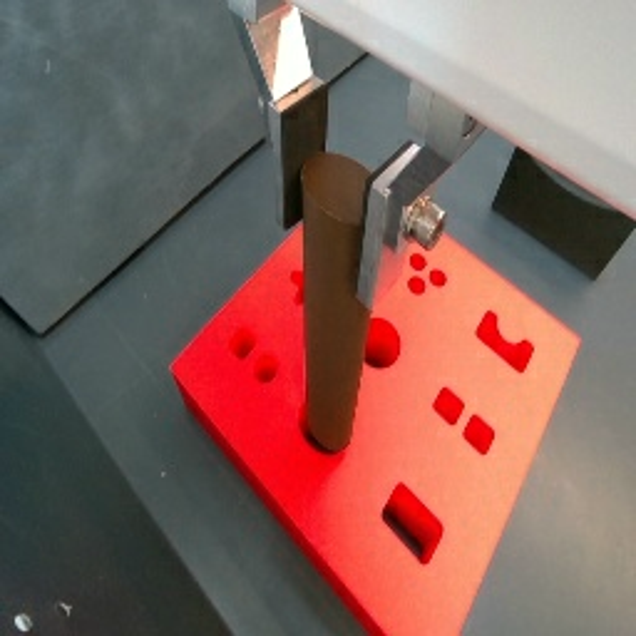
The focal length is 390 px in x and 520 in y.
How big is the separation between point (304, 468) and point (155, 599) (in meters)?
0.10

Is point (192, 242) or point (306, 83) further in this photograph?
point (192, 242)

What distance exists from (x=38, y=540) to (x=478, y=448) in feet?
0.91

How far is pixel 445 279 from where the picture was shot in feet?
1.09

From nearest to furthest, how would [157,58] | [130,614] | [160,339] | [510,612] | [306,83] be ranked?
1. [306,83]
2. [130,614]
3. [510,612]
4. [160,339]
5. [157,58]

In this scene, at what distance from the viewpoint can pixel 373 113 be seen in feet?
1.67

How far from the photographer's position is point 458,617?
0.736ft

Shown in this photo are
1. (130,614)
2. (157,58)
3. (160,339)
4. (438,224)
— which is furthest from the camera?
(157,58)

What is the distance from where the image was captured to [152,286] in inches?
15.03

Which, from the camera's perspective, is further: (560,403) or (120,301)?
(120,301)

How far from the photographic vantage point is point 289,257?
33.6 cm

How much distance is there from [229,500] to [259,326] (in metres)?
0.10

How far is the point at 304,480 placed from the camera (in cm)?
25.6

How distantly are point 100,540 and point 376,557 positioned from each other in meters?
0.16

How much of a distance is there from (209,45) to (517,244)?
0.37 m

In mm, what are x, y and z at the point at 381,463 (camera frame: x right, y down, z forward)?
(48, 72, 262)

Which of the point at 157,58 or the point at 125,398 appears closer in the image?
the point at 125,398

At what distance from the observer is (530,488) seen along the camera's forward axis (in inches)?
12.06

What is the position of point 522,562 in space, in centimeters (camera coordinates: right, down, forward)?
(15.6, 13.4, 28.3)

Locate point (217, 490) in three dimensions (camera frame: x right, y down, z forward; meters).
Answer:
(-0.072, 0.099, 0.300)

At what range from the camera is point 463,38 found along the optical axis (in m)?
0.07

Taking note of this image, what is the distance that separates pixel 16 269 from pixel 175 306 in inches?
5.29

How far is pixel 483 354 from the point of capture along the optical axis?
300 millimetres
